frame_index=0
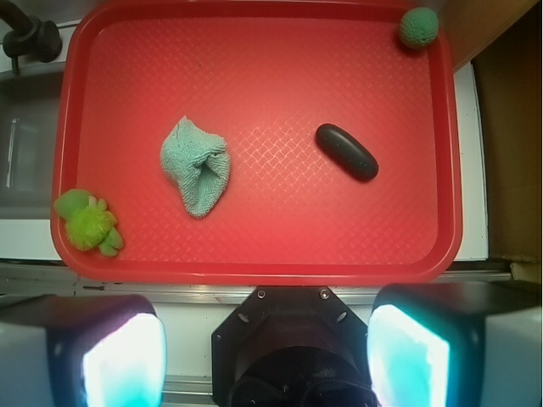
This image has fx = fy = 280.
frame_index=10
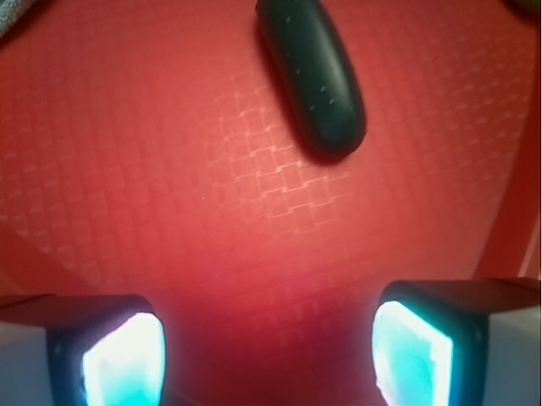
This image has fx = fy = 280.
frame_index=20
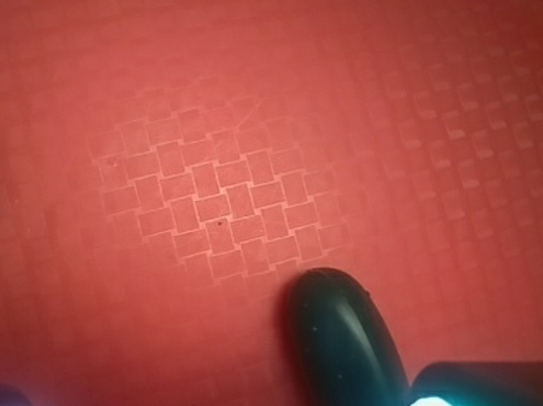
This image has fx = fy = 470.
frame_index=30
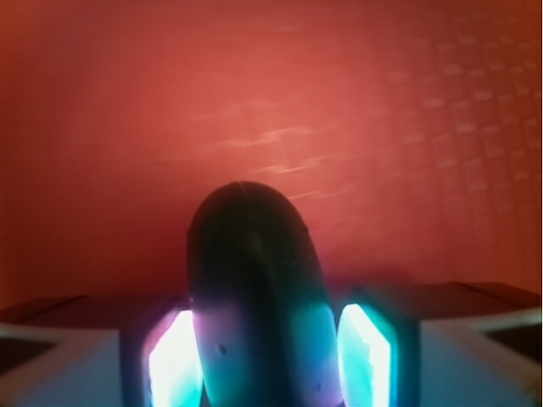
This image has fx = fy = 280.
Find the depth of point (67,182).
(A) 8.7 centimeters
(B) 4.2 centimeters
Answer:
(A)
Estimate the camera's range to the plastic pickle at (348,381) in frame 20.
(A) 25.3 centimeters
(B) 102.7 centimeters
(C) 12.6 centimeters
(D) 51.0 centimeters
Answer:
(C)
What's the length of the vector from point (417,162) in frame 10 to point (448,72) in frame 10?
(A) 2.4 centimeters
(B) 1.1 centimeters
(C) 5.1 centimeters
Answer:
(C)
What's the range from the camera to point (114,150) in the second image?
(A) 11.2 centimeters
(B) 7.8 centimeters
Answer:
(A)
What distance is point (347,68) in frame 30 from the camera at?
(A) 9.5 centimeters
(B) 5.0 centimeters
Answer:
(A)
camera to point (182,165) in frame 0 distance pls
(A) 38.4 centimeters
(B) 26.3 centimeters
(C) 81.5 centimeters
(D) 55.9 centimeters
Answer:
(B)
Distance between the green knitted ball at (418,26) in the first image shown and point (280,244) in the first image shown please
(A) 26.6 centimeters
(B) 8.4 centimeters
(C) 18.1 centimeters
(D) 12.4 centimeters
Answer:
(A)
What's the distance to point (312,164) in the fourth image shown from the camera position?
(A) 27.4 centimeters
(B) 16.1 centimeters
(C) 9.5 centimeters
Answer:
(C)
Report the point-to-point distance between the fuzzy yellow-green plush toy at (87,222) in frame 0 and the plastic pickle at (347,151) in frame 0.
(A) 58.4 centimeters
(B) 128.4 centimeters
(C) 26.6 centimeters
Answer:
(C)
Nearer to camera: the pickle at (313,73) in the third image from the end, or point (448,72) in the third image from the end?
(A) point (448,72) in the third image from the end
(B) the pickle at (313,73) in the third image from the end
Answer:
(B)
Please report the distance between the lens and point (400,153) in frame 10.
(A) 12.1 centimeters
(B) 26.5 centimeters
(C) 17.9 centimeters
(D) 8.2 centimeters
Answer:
(A)
